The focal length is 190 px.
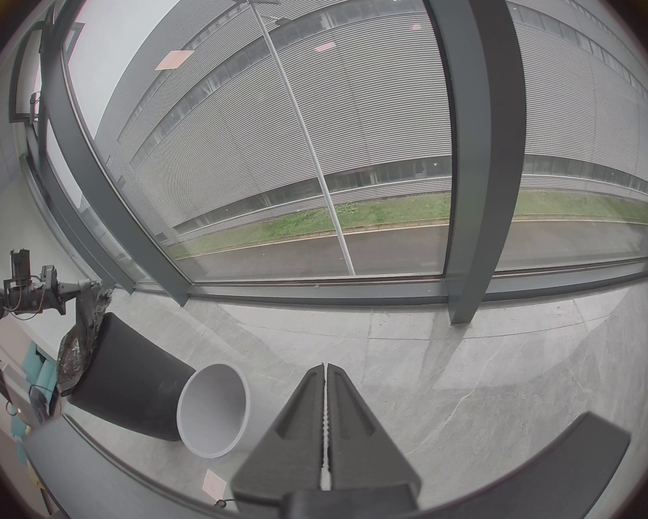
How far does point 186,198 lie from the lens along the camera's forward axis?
0.628 metres

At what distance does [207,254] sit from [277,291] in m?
0.400

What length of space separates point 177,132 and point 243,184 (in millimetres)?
301

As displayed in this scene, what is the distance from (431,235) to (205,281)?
3.855 ft

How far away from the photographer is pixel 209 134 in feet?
1.459

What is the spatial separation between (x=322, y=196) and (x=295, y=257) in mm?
274

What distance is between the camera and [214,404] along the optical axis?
1.296 feet

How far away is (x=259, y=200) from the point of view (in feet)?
1.877

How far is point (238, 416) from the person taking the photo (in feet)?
1.436

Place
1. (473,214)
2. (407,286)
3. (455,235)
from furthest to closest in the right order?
(407,286), (455,235), (473,214)

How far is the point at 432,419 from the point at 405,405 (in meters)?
0.080

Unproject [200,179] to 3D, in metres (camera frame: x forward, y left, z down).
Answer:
(0.559, 0.430, -0.280)

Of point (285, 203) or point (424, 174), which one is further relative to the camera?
point (285, 203)

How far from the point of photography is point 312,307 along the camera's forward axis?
0.731 metres

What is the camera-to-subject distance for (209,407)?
37.6 cm

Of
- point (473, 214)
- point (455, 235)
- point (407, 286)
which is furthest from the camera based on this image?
point (407, 286)

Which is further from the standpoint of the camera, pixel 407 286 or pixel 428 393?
pixel 407 286

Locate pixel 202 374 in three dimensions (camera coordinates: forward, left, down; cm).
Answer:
(38.7, 31.3, 29.3)

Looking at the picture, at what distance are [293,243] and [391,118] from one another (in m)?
0.477

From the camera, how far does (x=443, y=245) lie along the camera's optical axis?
0.516 m

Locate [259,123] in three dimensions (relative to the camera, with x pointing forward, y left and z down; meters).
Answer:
(0.409, 0.162, -0.346)

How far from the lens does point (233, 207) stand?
614 mm

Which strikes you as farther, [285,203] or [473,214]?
[285,203]
